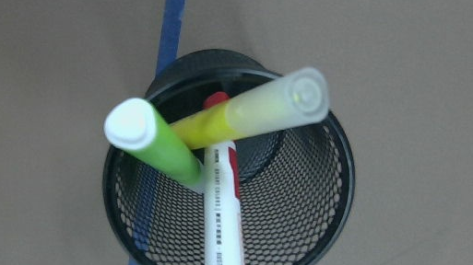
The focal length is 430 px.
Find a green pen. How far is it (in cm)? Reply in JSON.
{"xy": [135, 128], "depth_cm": 11.0}
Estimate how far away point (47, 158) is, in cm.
24.8
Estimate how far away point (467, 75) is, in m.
0.237
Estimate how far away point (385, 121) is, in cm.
24.5
